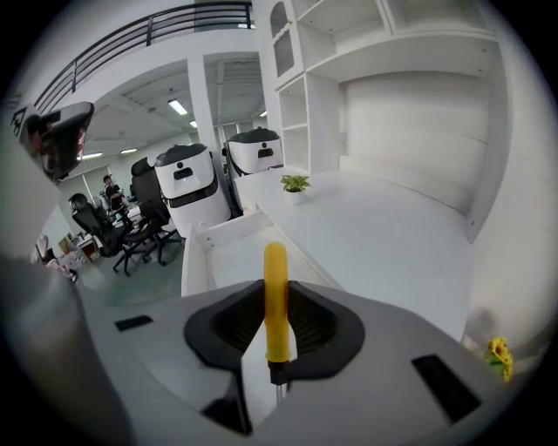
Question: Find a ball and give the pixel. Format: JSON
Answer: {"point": null}

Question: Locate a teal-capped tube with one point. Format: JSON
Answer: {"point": null}

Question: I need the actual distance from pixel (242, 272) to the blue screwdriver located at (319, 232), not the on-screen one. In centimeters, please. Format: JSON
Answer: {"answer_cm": null}

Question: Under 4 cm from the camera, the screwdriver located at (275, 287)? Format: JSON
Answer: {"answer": false}

